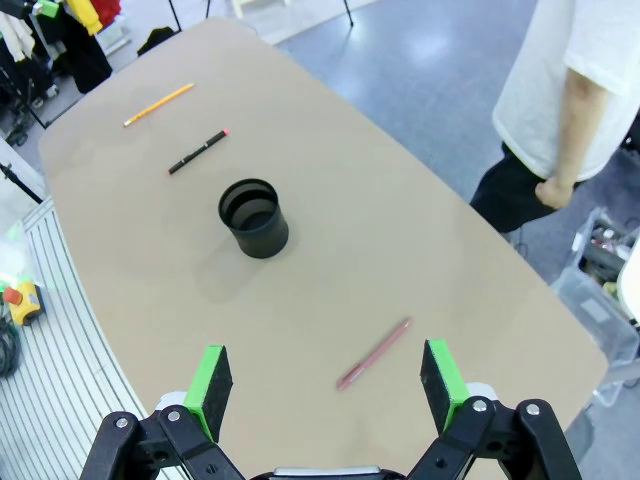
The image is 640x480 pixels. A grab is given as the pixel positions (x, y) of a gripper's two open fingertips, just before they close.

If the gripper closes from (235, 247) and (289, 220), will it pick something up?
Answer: Yes

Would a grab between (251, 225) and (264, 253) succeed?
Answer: Yes

